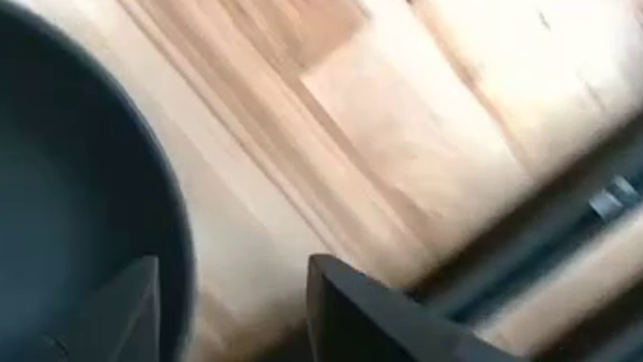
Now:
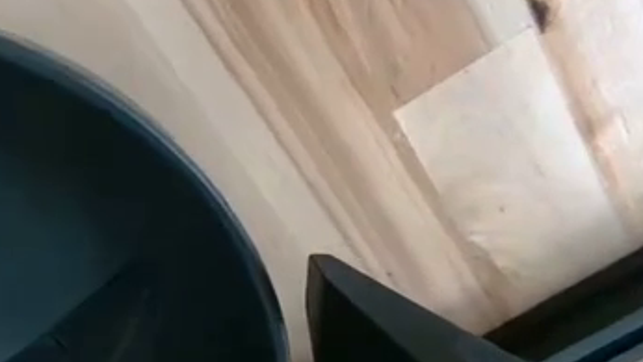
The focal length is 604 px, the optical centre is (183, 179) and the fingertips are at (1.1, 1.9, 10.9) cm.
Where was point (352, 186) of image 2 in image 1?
[279, 145]
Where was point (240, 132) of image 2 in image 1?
[180, 106]
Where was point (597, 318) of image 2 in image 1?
[516, 247]
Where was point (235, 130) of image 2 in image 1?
[175, 105]
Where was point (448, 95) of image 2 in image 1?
[343, 61]
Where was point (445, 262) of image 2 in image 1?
[372, 208]
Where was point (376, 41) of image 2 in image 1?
[276, 23]
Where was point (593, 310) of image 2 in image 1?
[511, 240]
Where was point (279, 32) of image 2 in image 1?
[199, 22]
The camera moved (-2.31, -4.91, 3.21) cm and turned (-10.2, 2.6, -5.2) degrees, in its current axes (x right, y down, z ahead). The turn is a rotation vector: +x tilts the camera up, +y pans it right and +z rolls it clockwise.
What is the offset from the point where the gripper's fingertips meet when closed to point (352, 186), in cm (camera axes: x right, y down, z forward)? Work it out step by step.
Match in image 1: (279, 145)
Lens distortion: small
Corrected for the turn = (279, 145) rotated by (10.2, -2.6, 5.2) degrees = (261, 43)
Disparity in y = 43 - 186 = -143 px
Pixels from centre = 43 - 179 = -136 px
Depth = (focal length × move down - pixels from centre × move ahead) / disparity = (604 × (-4.91) - (-136) × 3.21) / (-143) = (-2965.64 - (-436.56)) / (-143) = -2529.08 / (-143) = 17.7 cm
Right of the camera = (x - centre x) × depth / focal length = (352 - 183) × 17.7 / 604 = 5.0 cm
Down from the camera = (y - centre y) × depth / focal length = (186 - 179) × 17.7 / 604 = 0.2 cm
Offset = (right, down, depth) - fingertips = (5.0, 0.2, 17.7) - (1.1, 1.9, 10.9) = (3.9, -1.7, 6.8) cm
Between the fingers? no
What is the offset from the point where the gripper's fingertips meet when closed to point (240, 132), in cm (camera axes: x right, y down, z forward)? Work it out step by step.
Match in image 1: (180, 106)
Lens distortion: small
Corrected for the turn = (180, 106) rotated by (10.2, -2.6, 5.2) degrees = (164, -8)
Disparity in y = -8 - 132 = -140 px
Pixels from centre = -8 - 179 = -187 px
Depth = (focal length × move down - pixels from centre × move ahead) / disparity = (604 × (-4.91) - (-187) × 3.21) / (-140) = (-2965.64 - (-600.27)) / (-140) = -2365.37 / (-140) = 16.9 cm
Right of the camera = (x - centre x) × depth / focal length = (240 - 183) × 16.9 / 604 = 1.6 cm
Down from the camera = (y - centre y) × depth / focal length = (132 - 179) × 16.9 / 604 = -1.3 cm
Offset = (right, down, depth) - fingertips = (1.6, -1.3, 16.9) - (1.1, 1.9, 10.9) = (0.5, -3.2, 6.0) cm
Between the fingers? no
